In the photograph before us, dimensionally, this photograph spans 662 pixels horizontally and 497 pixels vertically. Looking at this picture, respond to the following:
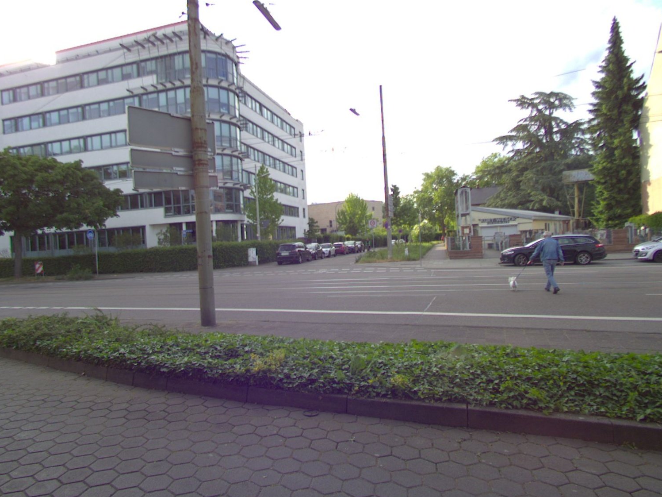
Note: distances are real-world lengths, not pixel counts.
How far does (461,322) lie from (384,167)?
74.4ft

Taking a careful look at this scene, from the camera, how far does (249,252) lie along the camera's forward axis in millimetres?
33783

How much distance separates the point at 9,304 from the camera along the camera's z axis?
54.2ft

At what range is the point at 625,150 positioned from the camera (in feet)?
140

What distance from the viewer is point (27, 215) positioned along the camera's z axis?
98.1 feet

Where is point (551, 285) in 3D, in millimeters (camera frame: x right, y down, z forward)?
(6075, 1003, 12772)

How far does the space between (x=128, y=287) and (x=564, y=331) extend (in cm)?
2081

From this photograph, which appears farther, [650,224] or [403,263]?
[650,224]

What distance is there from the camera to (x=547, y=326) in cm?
847

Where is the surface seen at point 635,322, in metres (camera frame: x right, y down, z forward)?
(5.58, 1.33, 8.63)

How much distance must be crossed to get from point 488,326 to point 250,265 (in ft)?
87.7

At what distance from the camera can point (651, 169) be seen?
37.6 m

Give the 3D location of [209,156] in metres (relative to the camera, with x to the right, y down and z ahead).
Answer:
(-2.70, -1.99, 9.60)

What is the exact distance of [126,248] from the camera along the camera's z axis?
3945cm

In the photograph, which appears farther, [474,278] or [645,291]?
[474,278]

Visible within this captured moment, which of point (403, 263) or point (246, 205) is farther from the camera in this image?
point (246, 205)

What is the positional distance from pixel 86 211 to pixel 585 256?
1191 inches

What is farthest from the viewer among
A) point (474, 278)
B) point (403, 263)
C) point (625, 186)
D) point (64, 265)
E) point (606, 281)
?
point (625, 186)

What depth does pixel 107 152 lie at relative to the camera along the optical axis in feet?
138

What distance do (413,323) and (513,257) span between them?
17049 mm

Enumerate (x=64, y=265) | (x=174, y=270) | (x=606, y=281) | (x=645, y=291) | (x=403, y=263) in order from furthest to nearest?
(x=64, y=265), (x=174, y=270), (x=403, y=263), (x=606, y=281), (x=645, y=291)

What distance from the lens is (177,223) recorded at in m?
40.5

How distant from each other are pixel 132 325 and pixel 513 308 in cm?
885
